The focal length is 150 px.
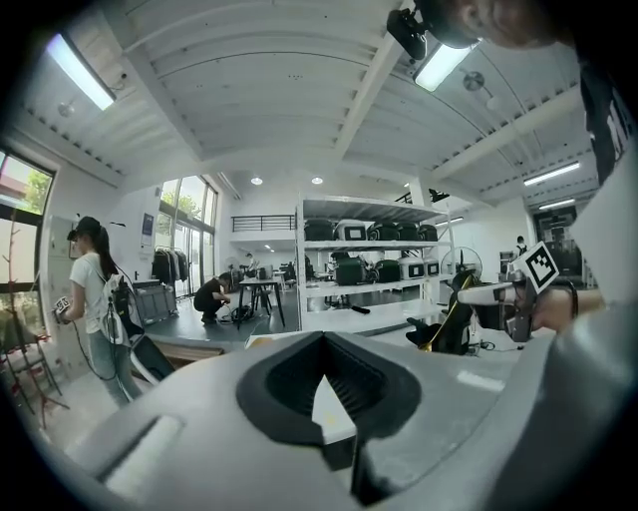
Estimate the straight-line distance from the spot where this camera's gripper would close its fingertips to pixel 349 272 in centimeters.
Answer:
133.5

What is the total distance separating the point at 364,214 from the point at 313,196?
741 mm

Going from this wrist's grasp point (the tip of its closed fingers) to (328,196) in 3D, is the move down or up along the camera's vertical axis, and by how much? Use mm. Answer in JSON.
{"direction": "up", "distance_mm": 600}

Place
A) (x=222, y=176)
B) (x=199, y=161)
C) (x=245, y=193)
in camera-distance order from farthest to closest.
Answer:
(x=245, y=193) → (x=222, y=176) → (x=199, y=161)

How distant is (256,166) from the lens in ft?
5.926

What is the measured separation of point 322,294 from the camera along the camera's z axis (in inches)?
49.35

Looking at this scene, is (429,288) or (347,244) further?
(429,288)

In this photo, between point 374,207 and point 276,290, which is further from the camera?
point 276,290

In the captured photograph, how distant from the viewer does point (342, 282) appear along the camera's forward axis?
1417 mm

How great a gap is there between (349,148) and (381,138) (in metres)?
0.462

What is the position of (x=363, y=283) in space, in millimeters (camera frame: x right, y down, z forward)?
(452, 283, 1533)

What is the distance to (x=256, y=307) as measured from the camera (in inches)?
120.89

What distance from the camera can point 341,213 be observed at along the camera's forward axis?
1.696 m

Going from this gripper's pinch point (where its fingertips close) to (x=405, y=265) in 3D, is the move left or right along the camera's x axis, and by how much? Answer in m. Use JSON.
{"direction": "right", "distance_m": 0.926}

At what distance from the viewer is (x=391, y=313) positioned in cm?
154.7

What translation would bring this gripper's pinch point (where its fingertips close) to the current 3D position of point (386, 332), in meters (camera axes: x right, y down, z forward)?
(0.923, 1.018, 1.784)

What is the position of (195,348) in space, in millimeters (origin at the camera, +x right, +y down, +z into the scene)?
(-1619, 1196, 1441)

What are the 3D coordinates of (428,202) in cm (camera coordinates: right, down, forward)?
(176.4, -90.1, 207.4)

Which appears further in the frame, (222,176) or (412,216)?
(222,176)

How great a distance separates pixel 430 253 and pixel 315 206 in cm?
185.3

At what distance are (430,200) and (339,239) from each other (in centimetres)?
193.5

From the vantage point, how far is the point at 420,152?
1.778 m

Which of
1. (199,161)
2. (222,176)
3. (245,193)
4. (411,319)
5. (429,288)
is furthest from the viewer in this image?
(245,193)

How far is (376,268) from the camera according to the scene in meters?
1.530

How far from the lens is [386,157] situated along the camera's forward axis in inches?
78.68

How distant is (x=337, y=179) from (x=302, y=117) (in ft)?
17.291

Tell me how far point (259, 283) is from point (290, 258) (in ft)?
16.083
